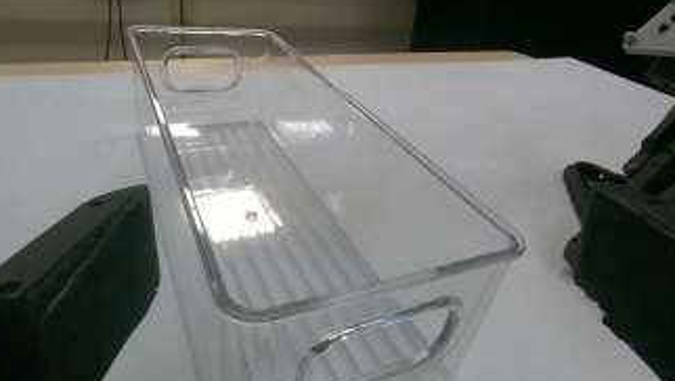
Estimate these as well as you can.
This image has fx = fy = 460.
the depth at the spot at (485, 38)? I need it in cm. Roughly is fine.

Close to 153 centimeters.

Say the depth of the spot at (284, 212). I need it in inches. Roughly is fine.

Looks like 11 inches.

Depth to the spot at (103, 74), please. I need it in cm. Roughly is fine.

The spot at (103, 74) sits about 40 centimeters away.

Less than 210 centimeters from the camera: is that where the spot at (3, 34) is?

Yes.

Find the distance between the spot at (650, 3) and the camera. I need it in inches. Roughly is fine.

Depth: 40 inches.

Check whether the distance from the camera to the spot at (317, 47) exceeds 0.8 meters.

Yes.

